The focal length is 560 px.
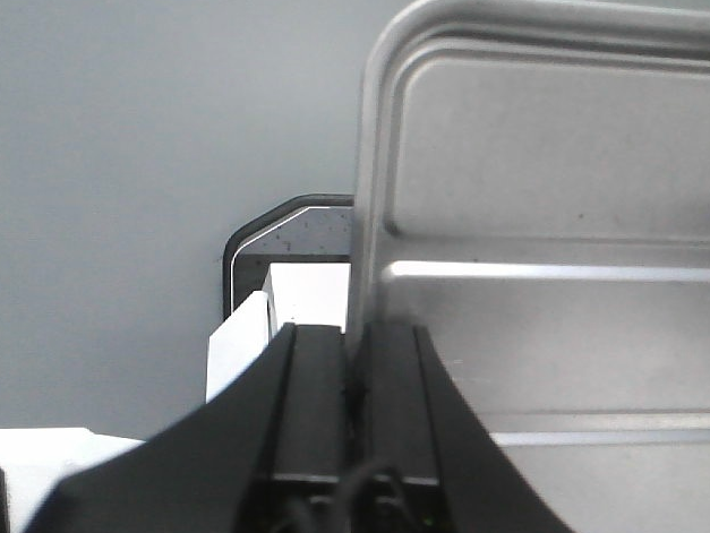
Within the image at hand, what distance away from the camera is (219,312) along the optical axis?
105.2cm

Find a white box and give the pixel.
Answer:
(304, 295)

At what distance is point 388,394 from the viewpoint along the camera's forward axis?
0.095m

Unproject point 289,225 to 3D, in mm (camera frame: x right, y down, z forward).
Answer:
(-96, -60, 822)

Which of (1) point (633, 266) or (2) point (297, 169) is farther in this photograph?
(2) point (297, 169)

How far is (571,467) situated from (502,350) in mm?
49

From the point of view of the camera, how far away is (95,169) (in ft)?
3.051

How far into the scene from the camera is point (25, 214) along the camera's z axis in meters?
0.970

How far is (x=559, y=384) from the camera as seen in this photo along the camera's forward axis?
0.454 ft

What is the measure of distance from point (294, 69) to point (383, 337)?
761mm

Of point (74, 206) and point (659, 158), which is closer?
point (659, 158)

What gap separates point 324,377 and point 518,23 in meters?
0.080

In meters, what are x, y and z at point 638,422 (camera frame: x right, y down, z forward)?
(0.074, 0.041, 0.153)

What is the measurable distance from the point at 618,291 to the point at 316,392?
78 mm

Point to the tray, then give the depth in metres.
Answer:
[536, 223], 0.125 metres

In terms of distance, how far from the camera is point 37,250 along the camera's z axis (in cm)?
99.3

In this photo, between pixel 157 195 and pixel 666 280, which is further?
pixel 157 195

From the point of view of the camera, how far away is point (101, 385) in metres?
1.067

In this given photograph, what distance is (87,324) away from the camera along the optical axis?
38.57 inches
